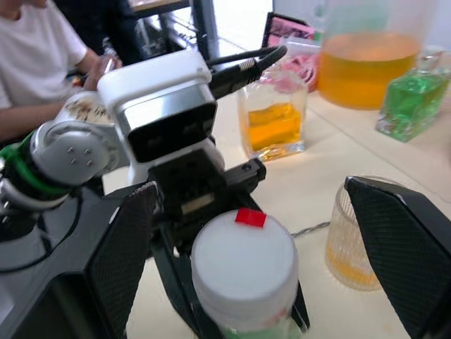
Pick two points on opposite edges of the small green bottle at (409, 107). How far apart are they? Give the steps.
True size ≈ 12.9 cm
Edge pixels: (398, 139), (431, 52)
Size in pixels = √((431 - 398)² + (139 - 52)²) = 93 px
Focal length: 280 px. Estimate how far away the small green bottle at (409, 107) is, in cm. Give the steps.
Depth = focal length × true size / size in pixels = 280 × 12.9 / 93 = 38.8 cm
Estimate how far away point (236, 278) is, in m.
0.099
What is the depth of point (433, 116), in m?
0.460
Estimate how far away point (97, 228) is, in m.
0.065
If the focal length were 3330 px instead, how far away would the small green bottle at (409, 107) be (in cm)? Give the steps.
Depth = focal length × true size / size in pixels = 3330 × 12.9 / 93 = 461.9 cm
